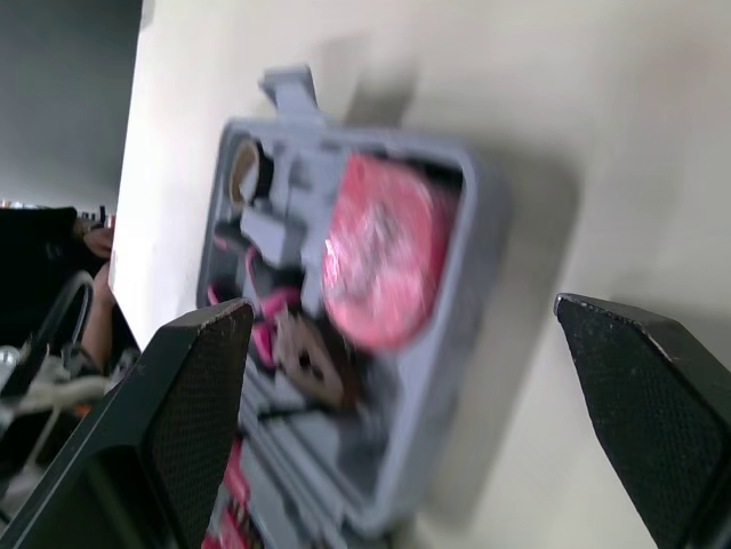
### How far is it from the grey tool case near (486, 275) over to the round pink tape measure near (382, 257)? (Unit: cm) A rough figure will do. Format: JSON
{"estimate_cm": 3}

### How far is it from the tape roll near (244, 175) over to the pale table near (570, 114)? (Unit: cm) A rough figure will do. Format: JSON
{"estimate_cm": 19}

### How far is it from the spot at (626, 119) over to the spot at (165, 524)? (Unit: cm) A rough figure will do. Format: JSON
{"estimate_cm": 11}

